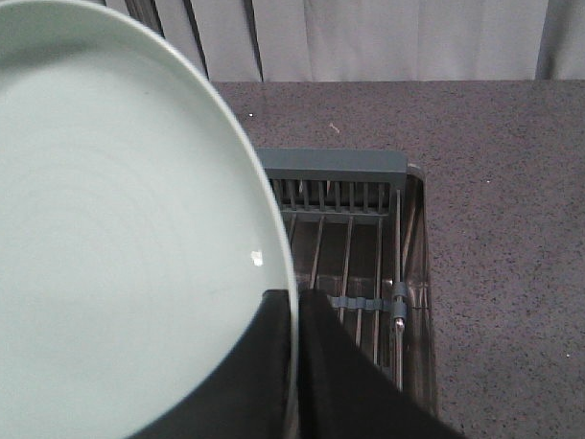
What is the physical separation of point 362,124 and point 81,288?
473 millimetres

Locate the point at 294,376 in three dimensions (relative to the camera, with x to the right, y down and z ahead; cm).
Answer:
(0.1, 3.6, 11.1)

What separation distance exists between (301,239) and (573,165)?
29.2 centimetres

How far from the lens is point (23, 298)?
0.167 m

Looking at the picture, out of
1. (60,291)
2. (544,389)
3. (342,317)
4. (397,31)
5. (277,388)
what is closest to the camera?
(277,388)

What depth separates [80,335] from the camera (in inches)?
6.36

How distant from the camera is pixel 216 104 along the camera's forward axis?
13.0 cm

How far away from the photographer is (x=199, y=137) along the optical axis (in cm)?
15.2

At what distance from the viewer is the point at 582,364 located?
1.152 ft

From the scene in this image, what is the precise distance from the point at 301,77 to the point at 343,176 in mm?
207

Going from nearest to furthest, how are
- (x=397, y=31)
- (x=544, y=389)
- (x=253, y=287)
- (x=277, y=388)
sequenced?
(x=277, y=388)
(x=253, y=287)
(x=544, y=389)
(x=397, y=31)

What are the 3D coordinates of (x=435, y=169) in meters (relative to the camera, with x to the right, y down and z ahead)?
(0.155, -0.054, 0.516)

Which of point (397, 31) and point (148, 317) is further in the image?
point (397, 31)

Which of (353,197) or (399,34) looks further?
(399,34)

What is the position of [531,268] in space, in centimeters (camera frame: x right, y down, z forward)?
(20.6, 4.2, 41.4)

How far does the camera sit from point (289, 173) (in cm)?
54.6

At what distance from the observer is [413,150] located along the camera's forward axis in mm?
541

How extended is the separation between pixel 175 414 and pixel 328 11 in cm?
61.0

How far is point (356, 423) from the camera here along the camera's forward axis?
0.215 ft

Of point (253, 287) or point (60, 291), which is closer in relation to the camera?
point (253, 287)

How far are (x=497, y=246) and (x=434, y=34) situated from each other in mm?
302

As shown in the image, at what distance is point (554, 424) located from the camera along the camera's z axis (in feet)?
1.070

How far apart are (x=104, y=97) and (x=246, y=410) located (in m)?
0.126
